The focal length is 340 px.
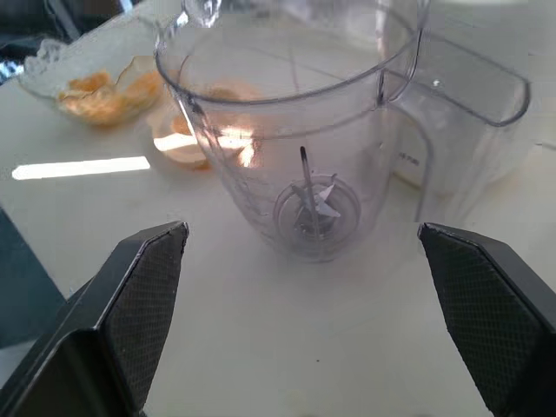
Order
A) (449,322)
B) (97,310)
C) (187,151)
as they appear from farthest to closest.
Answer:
(187,151) > (449,322) > (97,310)

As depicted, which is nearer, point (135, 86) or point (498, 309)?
point (498, 309)

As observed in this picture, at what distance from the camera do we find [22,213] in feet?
1.237

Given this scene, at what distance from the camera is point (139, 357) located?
0.217 feet

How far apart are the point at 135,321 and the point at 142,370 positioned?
10mm

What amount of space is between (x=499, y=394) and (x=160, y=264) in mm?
75

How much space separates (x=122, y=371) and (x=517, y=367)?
0.233 feet

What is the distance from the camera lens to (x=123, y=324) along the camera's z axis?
0.062m

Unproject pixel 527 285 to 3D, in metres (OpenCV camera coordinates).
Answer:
(0.047, 0.014, 0.063)

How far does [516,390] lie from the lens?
6.2 cm

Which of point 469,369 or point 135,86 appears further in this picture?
point 135,86

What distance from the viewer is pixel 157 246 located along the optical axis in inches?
3.11

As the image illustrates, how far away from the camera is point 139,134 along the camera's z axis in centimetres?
41.3

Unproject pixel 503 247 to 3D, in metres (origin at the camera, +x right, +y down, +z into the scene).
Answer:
(0.050, 0.008, 0.074)

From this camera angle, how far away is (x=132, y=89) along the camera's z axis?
0.412m

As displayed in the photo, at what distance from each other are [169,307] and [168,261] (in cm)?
1.1

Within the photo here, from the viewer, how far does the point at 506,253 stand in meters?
0.072

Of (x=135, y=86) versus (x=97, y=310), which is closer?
(x=97, y=310)

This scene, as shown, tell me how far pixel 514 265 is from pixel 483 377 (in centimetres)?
2.5

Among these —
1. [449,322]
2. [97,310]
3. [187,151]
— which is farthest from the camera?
[187,151]

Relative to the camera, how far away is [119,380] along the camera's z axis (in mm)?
60

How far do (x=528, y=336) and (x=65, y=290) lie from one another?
34.2cm

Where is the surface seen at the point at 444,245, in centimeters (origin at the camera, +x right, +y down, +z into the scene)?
(4.4, 0.9, 8.9)
